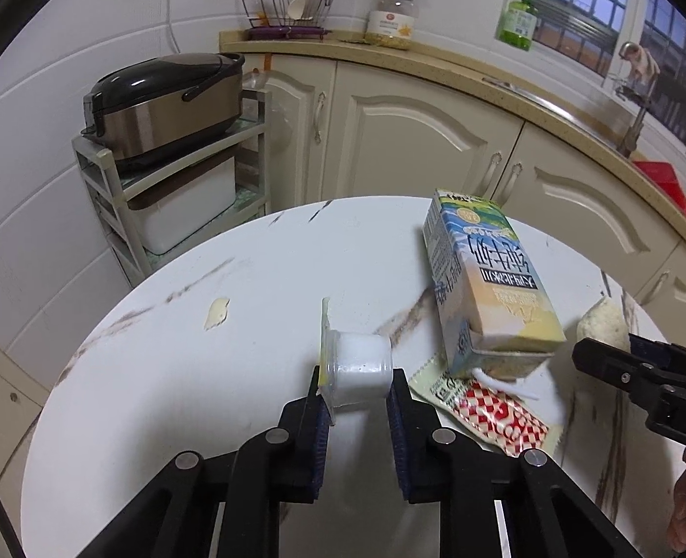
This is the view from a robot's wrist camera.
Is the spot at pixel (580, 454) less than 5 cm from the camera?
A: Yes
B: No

B: No

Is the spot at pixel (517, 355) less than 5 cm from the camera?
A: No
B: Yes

A: No

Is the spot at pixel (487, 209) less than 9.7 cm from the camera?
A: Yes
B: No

B: No

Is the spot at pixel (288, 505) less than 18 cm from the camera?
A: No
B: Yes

B: Yes

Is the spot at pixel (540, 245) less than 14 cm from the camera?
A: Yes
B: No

B: No

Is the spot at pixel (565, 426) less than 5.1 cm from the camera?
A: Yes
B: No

B: No

